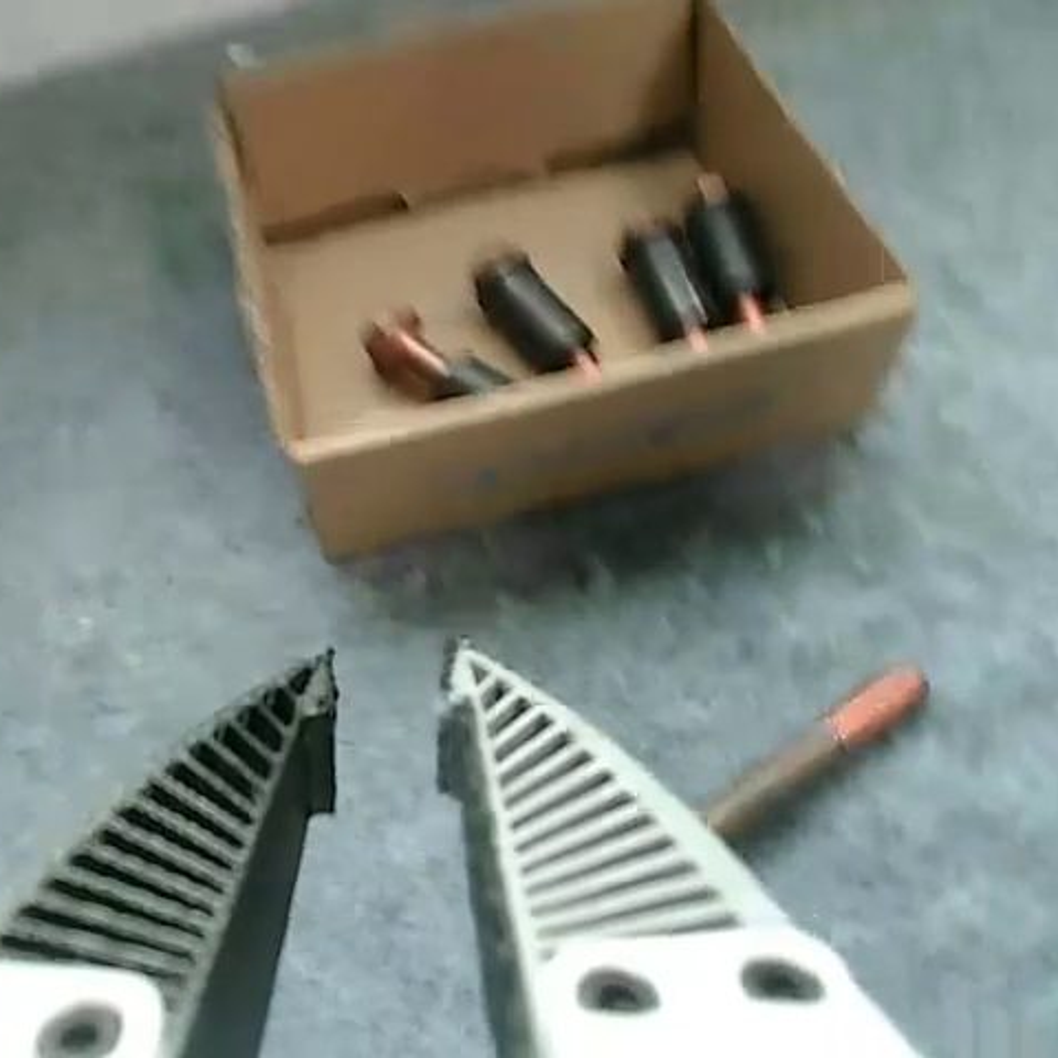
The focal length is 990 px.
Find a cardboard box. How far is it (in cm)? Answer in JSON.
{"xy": [545, 131], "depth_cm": 32.8}
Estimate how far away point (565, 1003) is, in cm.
7.4
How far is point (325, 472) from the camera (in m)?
0.23
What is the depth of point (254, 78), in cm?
30.7
